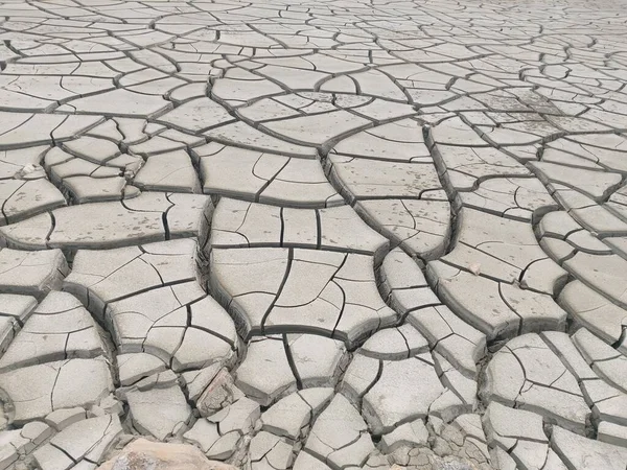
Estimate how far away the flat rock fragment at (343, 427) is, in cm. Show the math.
Edge pixels: (347, 400), (310, 453)
Physical span ≈ 17.1 cm
Apparent span = √((347 − 310)² + (453 − 400)²) = 65 px
Focal length ≈ 550 px
Distance = focal length × physical span / apparent span = 550 × 17.1 / 65 = 144.7 cm
